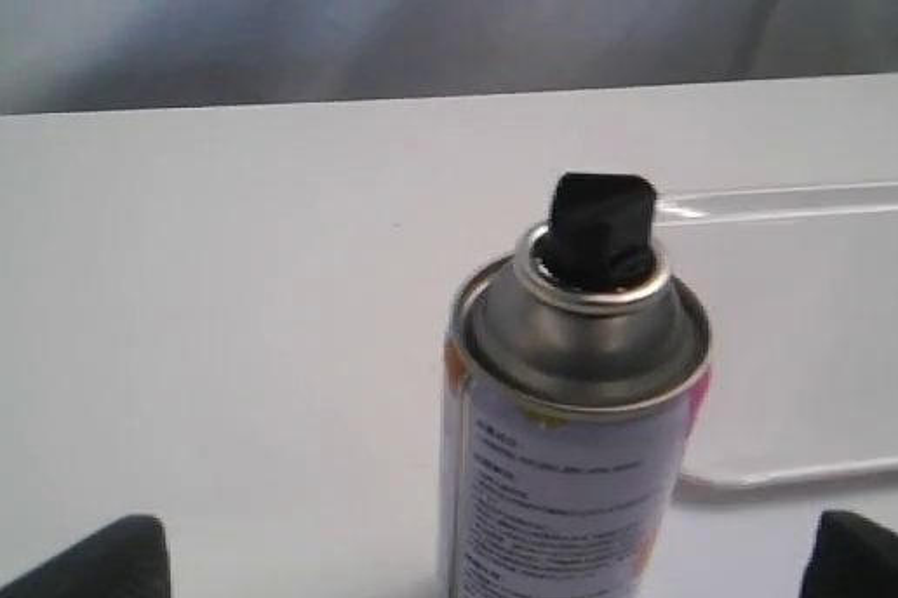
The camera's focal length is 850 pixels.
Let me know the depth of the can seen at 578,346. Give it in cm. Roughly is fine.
17
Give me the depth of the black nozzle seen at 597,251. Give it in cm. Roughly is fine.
17
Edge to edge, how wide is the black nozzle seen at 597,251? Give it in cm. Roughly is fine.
2
